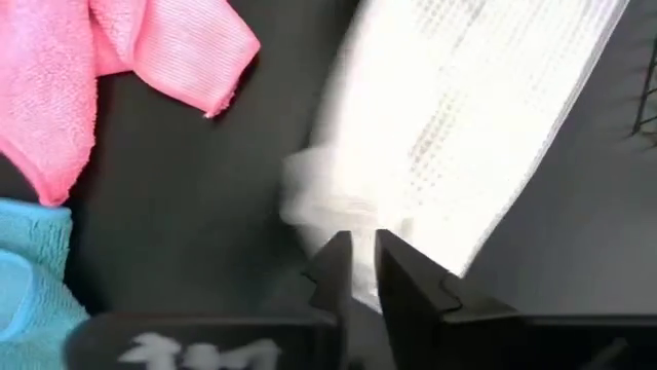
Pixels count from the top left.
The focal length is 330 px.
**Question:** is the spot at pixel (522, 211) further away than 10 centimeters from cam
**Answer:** Yes.

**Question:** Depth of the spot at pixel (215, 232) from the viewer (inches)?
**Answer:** 8.1 inches.

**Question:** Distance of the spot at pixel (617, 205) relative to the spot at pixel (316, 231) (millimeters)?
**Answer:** 251 millimeters.

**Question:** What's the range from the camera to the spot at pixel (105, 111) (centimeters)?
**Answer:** 20.0 centimeters.

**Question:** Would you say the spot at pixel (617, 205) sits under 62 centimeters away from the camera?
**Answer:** Yes.

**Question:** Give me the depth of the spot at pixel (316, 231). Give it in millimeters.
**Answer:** 218 millimeters.

